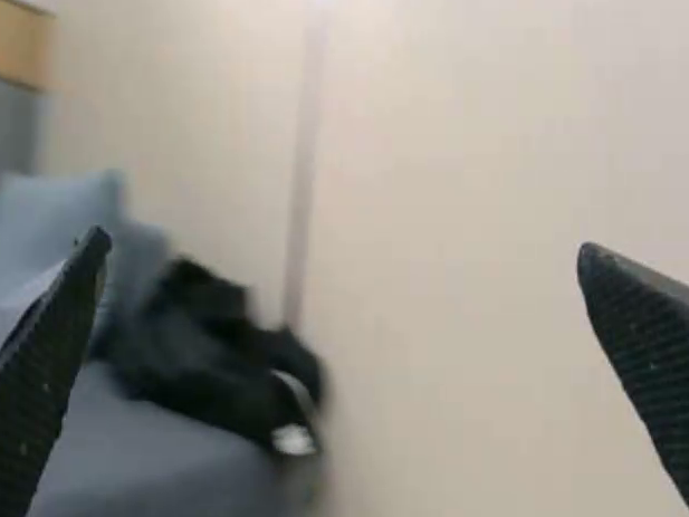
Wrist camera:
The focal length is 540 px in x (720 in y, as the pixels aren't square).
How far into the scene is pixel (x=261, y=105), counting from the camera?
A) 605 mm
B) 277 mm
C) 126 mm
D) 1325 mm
D)

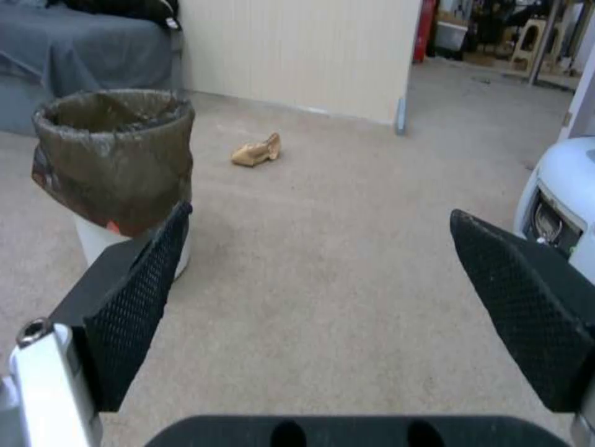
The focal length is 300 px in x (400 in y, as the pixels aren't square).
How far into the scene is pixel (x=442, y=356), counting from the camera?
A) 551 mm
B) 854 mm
A)

